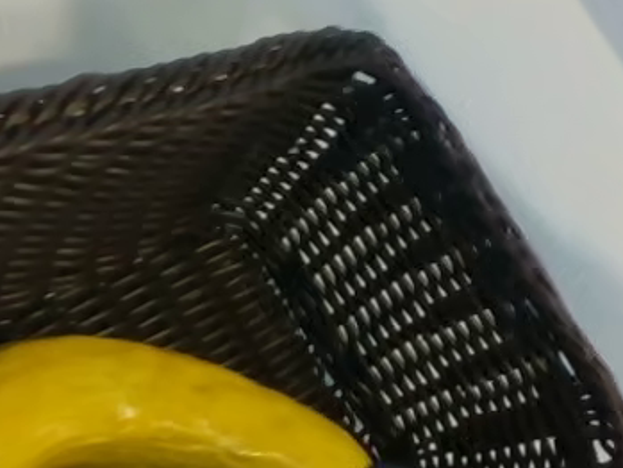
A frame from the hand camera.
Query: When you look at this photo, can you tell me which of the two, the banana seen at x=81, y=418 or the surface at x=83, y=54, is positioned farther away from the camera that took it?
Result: the surface at x=83, y=54
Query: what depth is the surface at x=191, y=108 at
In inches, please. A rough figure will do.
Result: 9 inches
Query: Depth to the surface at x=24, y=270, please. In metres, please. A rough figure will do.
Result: 0.24 metres
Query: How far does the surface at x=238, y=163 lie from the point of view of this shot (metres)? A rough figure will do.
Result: 0.27 metres
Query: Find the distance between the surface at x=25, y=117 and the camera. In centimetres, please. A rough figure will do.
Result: 20 centimetres
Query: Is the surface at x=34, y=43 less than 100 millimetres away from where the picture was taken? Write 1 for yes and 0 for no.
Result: 0
